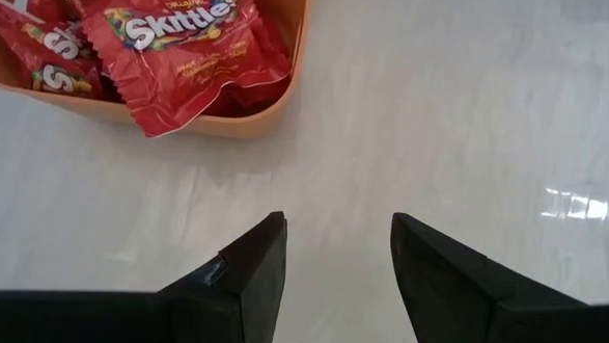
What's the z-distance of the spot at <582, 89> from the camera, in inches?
9 inches

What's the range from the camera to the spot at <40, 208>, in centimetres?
20 centimetres

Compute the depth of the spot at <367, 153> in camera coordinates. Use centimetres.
21 centimetres

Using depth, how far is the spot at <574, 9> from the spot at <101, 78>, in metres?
0.32 metres

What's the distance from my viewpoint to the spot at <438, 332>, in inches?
3 inches

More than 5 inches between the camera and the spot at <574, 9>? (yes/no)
yes

